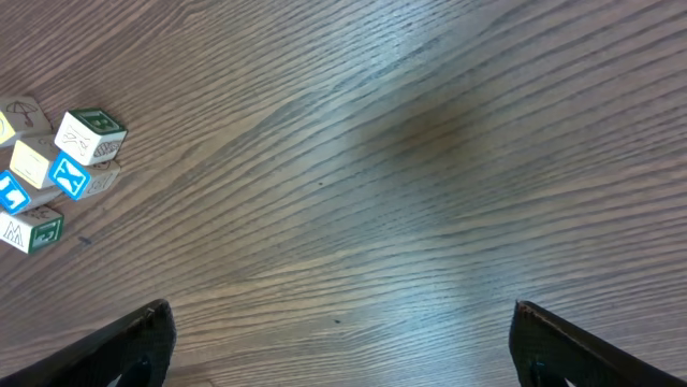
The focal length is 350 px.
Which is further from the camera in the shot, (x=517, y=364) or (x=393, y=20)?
(x=393, y=20)

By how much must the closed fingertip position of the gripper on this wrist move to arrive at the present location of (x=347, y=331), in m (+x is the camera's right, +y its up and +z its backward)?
(0.006, -0.085, -0.203)

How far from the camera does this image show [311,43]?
231 millimetres

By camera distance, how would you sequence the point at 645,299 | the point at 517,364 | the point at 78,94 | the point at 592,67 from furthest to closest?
the point at 78,94, the point at 645,299, the point at 592,67, the point at 517,364

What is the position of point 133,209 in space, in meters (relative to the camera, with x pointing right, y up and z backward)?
(-0.180, -0.015, -0.301)

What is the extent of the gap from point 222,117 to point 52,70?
14.9 centimetres

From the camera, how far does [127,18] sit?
0.822ft

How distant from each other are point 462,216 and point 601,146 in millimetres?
95

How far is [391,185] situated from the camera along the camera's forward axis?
0.823 ft

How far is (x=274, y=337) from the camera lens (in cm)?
31.5

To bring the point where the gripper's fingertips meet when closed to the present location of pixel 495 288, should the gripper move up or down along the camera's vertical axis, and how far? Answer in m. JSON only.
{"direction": "down", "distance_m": 0.037}

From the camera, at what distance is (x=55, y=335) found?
0.375 m

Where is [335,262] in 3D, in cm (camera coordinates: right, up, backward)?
(-0.4, -5.6, -27.9)

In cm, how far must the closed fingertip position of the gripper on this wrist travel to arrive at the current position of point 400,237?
17.3

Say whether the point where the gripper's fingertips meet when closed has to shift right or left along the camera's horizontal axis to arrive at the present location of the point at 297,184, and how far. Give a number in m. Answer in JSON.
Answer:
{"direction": "left", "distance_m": 0.032}

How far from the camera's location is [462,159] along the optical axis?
0.773ft

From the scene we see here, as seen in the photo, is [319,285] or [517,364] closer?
[517,364]

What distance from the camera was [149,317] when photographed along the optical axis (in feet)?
0.273

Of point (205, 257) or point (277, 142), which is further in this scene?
point (205, 257)

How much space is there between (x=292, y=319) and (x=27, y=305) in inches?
11.77

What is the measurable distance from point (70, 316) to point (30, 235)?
4.50 inches

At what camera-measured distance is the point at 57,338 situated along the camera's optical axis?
14.77 inches

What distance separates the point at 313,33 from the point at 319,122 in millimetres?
58

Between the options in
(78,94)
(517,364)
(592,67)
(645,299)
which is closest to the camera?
(517,364)

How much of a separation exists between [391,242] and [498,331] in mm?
111

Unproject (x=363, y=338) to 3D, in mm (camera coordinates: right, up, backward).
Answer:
(20, -124, -297)

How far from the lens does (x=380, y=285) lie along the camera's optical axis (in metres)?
0.277
